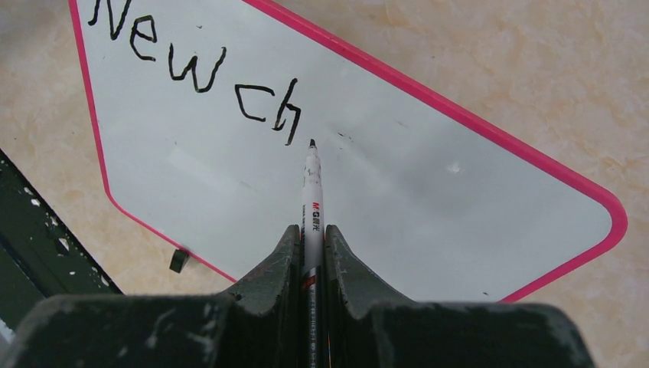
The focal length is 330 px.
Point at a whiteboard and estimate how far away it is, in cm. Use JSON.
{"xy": [471, 220], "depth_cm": 19.4}
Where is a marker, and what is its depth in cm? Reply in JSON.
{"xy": [314, 216], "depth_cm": 13.6}
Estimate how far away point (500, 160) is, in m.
0.167
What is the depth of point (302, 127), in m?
0.202
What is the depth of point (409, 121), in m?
0.174
